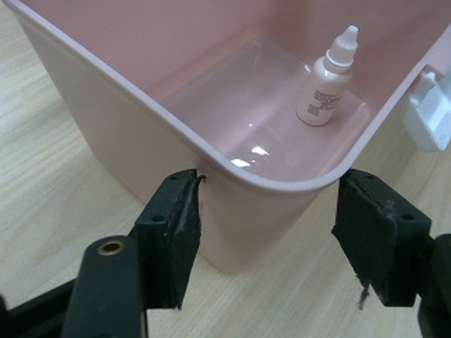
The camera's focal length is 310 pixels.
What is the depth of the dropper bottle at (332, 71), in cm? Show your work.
Physical size: about 8.3 cm
Edges: (308, 124), (353, 26)
Size in pixels = sqrt((353 - 308)^2 + (124 - 26)^2) = 108 px
Depth = focal length * physical size / size in pixels = 310 * 8.3 / 108 = 23.8 cm
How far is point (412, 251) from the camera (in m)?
0.069
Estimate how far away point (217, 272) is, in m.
0.187
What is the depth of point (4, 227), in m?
0.185
